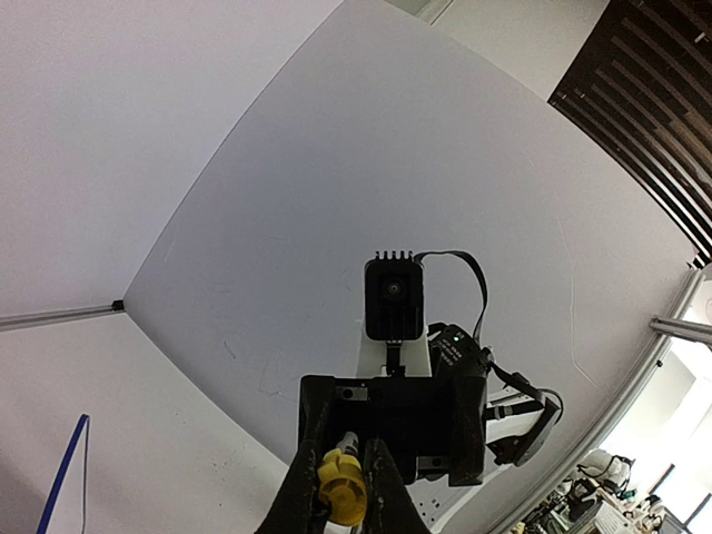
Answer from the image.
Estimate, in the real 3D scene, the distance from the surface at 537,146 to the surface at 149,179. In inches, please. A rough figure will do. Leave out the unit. 31
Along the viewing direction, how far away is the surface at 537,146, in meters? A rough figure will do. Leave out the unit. 0.70
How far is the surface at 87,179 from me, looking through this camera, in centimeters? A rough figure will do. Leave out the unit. 53
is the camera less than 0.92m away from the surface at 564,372 yep
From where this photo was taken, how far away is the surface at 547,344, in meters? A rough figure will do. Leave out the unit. 0.69
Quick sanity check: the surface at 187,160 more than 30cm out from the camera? yep
